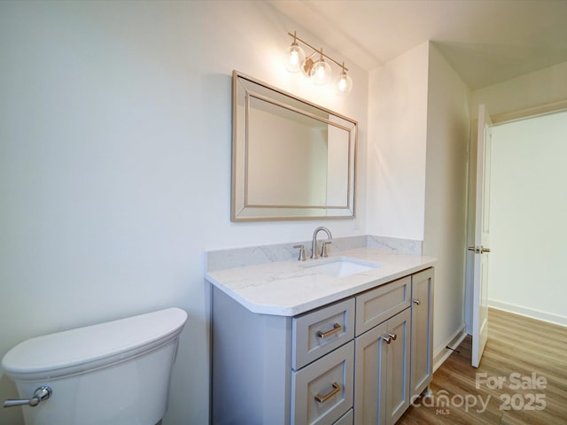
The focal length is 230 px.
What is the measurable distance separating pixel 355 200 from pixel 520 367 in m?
1.78

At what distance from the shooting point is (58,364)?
58 centimetres

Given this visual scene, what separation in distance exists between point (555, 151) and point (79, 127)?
4079 millimetres

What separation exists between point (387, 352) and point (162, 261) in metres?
1.12

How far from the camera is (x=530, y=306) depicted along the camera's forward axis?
2607 millimetres

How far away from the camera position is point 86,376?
2.05 ft

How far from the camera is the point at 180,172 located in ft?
3.34

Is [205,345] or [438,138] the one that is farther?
[438,138]

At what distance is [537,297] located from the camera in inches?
101

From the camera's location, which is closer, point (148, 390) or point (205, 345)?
point (148, 390)

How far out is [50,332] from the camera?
0.76 meters

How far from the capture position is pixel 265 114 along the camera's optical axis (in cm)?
129

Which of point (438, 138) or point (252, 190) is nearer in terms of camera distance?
point (252, 190)

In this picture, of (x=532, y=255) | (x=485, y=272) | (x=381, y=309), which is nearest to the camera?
(x=381, y=309)

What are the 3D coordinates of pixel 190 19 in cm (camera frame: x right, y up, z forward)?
(-43, 89, 105)

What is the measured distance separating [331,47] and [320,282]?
5.43ft

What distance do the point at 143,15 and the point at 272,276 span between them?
4.03 feet

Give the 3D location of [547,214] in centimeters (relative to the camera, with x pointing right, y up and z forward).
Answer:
(294, -2, 253)

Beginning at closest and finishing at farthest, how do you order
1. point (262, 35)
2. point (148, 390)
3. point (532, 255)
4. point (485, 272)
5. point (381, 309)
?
point (148, 390), point (381, 309), point (262, 35), point (485, 272), point (532, 255)

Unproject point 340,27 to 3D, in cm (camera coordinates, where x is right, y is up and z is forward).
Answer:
(37, 121, 147)

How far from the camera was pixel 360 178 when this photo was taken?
6.22ft

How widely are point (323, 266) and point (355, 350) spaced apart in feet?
1.80

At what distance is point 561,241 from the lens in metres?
2.45
